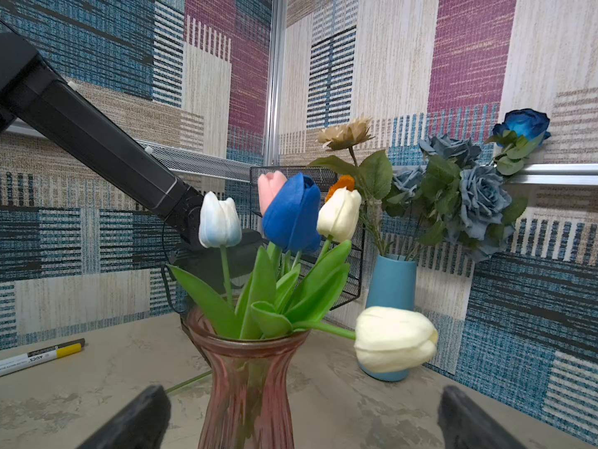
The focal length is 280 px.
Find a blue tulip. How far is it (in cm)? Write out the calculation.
Location: (291, 215)
Endpoints: (265, 212), (318, 213)
Size in pixels = √((318 - 265)² + (213 - 212)²) = 53 px
Physical size ≈ 3.2 cm
Distance from the camera = focal length · physical size / size in pixels = 280 · 3.2 / 53 = 16.9 cm
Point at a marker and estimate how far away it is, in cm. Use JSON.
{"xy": [4, 367], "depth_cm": 45.4}
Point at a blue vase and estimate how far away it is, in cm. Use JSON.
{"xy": [393, 281], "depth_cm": 50.4}
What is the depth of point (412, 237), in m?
0.651
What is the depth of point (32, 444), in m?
0.344
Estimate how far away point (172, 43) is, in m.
0.708
